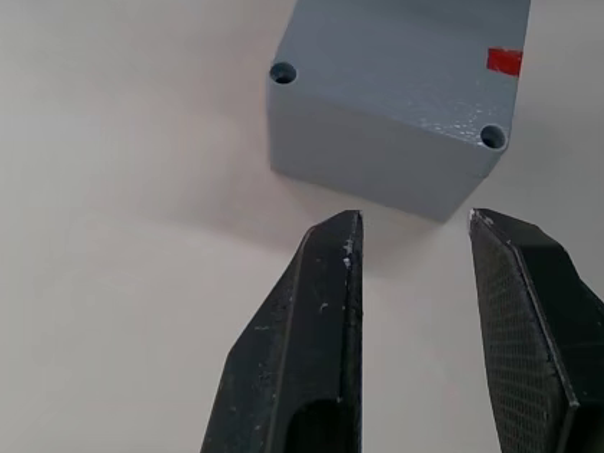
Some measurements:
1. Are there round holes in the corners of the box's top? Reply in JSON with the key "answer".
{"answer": "yes"}
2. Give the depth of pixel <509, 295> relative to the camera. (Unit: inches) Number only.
2.9
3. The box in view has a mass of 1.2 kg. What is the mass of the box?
The box has a mass of 1.2 kg.
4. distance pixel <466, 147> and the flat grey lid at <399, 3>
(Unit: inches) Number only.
2.1
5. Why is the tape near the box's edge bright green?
The tape near the box's edge is red, not green.
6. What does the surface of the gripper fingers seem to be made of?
Black plastic or rubber
